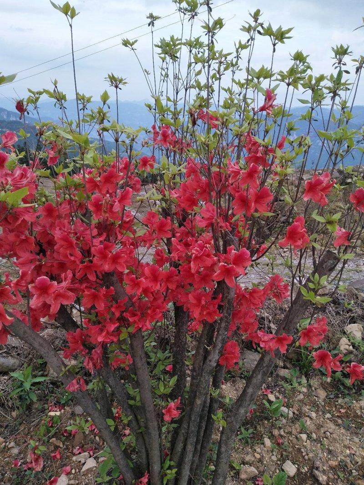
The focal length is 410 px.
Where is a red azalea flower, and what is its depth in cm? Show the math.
Position in the image: (296, 234)
Edges: (291, 245), (304, 217)
Apparent size = √((304 − 291)² + (245 − 217)²) = 31 px
Real size ≈ 5.5 cm
Depth = focal length × real size / apparent size = 410 × 5.5 / 31 = 72.7 cm
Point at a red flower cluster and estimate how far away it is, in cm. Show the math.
Position in the image: (318, 188)
Edges: (307, 200), (329, 172)
Apparent size = √((329 − 307)² + (200 − 172)²) = 36 px
Real size ≈ 6.0 cm
Depth = focal length × real size / apparent size = 410 × 6.0 / 36 = 68.3 cm
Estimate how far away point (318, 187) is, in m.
0.71
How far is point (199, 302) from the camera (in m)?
0.78
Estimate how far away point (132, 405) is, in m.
1.02
